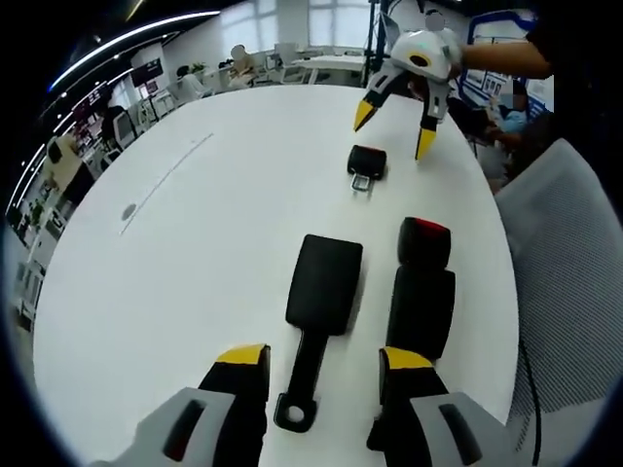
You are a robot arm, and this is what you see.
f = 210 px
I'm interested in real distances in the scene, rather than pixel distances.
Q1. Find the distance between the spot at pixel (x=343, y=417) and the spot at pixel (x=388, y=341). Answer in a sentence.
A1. The straight-line distance between the spot at pixel (x=343, y=417) and the spot at pixel (x=388, y=341) is 7 cm.

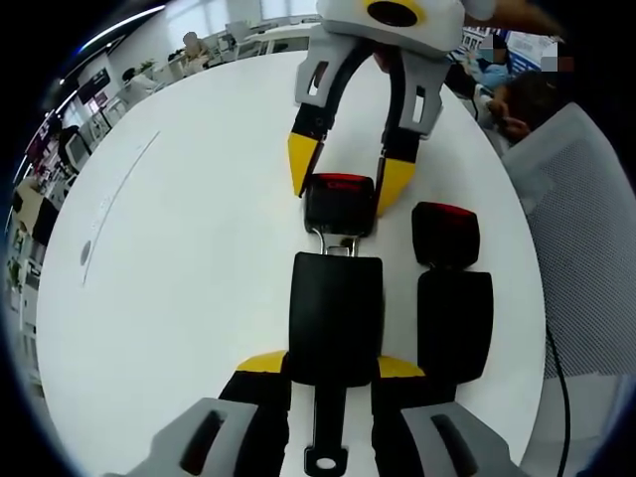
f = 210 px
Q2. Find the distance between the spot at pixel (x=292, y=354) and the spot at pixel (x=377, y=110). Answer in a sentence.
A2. The straight-line distance between the spot at pixel (x=292, y=354) and the spot at pixel (x=377, y=110) is 29 cm.

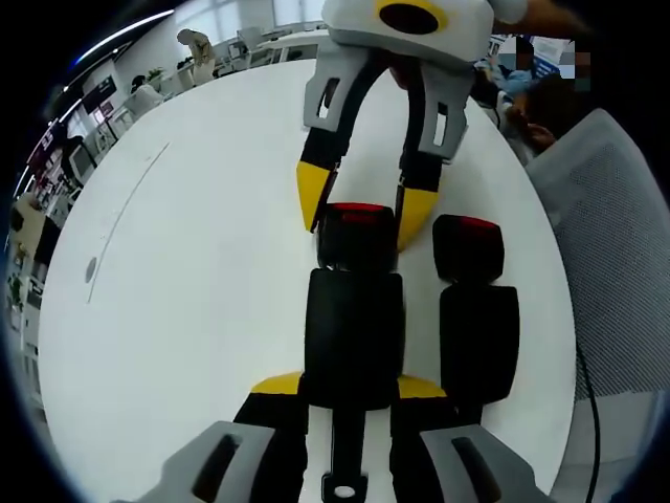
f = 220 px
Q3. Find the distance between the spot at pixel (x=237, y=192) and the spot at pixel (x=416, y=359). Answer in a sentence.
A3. The straight-line distance between the spot at pixel (x=237, y=192) and the spot at pixel (x=416, y=359) is 21 cm.

